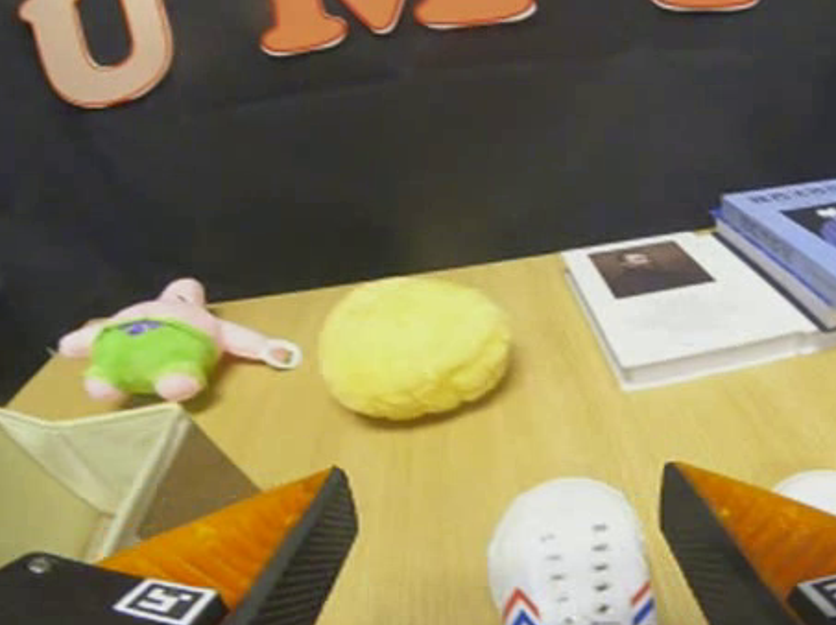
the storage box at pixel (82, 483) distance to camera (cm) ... 34.7
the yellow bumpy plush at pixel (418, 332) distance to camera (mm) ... 468
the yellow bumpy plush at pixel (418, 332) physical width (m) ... 0.151
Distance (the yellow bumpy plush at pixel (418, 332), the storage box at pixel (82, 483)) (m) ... 0.308
